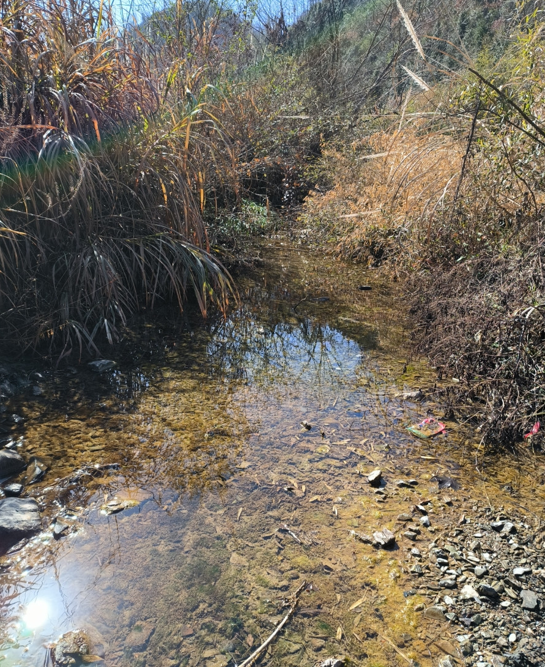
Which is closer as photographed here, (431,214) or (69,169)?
(69,169)

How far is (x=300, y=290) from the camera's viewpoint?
5.50 m

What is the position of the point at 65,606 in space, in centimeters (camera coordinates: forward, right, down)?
(164, -74, 97)

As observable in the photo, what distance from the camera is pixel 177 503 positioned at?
215 centimetres

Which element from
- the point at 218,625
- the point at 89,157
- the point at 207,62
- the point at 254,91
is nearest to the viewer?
the point at 218,625

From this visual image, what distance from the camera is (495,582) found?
177 centimetres

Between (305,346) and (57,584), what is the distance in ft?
8.74

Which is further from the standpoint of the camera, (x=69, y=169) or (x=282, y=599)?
(x=69, y=169)

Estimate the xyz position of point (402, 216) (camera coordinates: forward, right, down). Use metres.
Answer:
(5.41, 1.53, -1.37)

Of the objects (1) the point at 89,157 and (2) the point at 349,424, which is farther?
(1) the point at 89,157

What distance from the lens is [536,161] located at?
3.12 metres

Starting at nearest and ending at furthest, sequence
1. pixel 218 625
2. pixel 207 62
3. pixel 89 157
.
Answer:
pixel 218 625, pixel 89 157, pixel 207 62

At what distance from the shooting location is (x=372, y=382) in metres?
3.34

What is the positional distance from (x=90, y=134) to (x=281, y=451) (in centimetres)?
276

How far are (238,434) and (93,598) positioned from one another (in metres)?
1.18

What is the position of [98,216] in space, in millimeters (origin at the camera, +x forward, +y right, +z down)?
(3587, -1355, -913)

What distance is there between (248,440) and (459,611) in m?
1.33

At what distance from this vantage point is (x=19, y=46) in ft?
10.2

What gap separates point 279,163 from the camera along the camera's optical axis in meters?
8.71

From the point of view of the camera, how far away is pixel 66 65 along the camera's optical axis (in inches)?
129

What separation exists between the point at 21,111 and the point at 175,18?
4166 mm

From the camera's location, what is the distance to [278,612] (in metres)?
1.67

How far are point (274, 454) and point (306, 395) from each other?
72 centimetres
